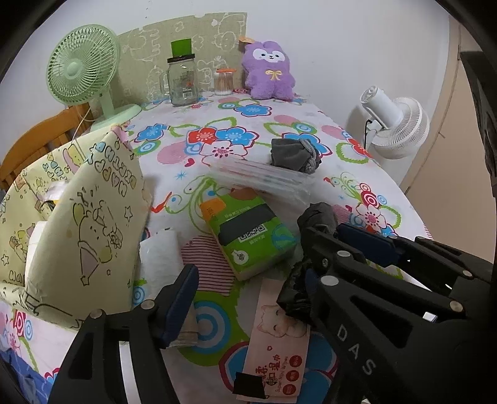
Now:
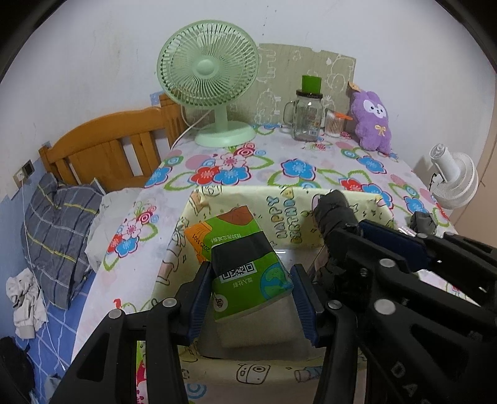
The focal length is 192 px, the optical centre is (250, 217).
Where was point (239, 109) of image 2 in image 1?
[132, 92]
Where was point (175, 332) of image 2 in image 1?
on the gripper
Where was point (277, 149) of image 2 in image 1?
[146, 120]
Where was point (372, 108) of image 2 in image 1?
[263, 55]
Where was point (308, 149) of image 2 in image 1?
[180, 111]
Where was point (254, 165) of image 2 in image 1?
hidden
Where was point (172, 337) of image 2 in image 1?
on the gripper
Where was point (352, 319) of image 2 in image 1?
on the gripper
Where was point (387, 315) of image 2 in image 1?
on the gripper
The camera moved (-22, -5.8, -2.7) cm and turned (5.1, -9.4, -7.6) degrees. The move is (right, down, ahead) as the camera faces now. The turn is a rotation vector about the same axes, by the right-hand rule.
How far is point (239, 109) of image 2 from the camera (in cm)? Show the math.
In image 1: (132, 92)
Lens distortion: too large to triangulate
Depth: about 55.9 cm
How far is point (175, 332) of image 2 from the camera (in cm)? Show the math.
In image 1: it moves with the camera, so can't triangulate
Depth: about 6.2 cm
